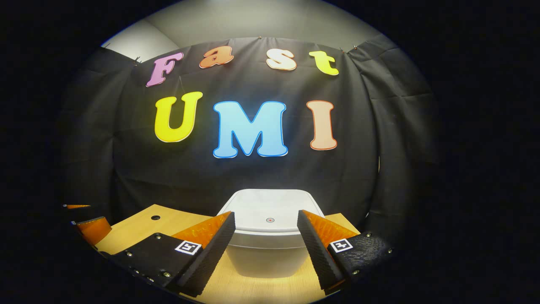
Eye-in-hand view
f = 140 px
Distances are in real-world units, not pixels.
**Question:** What's the straight distance from point [308, 145] over to point [275, 65]? No need to be exact.
**Answer:** 56 centimeters

**Question:** What's the straight distance from point [214, 243] over to point [192, 223]? No need to be exact.
**Answer:** 59 centimeters

**Question:** What's the straight distance from point [318, 187] over to point [249, 242]? No need to be exact.
**Answer:** 56 centimeters

**Question:** What is the distance between the camera and point [192, 223]? No need to be exact.
**Answer:** 49 centimeters

**Question:** what is distance of point [308, 145] to the camera
No need to be exact.
**Answer:** 63 centimeters

**Question:** For this image, determine the depth of point [318, 187]. No need to be exact.
**Answer:** 65 centimeters

**Question:** Is point [214, 243] located more distant from the camera compared to point [288, 222]? Yes or no?
**Answer:** No

**Question:** Is point [249, 242] less than 30 centimeters away from where the picture was taken? Yes or no?
**Answer:** Yes

